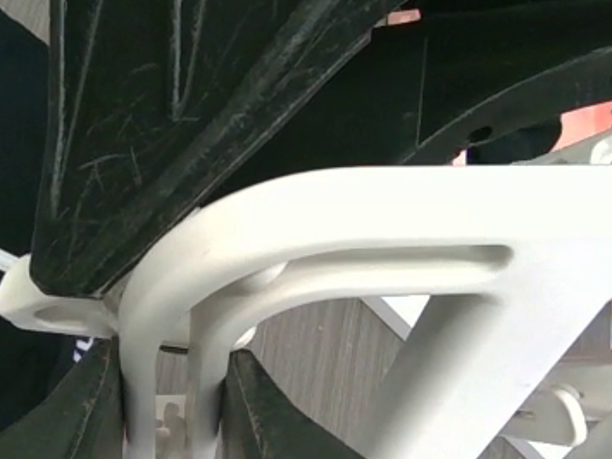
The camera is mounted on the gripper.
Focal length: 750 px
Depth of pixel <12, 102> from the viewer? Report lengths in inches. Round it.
15
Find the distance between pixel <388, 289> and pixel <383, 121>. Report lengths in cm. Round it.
5
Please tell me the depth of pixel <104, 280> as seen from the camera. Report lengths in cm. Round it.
12
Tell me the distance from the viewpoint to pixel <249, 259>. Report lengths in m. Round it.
0.10
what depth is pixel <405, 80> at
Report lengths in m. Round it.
0.16
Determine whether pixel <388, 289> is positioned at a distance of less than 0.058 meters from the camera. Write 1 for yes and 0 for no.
0
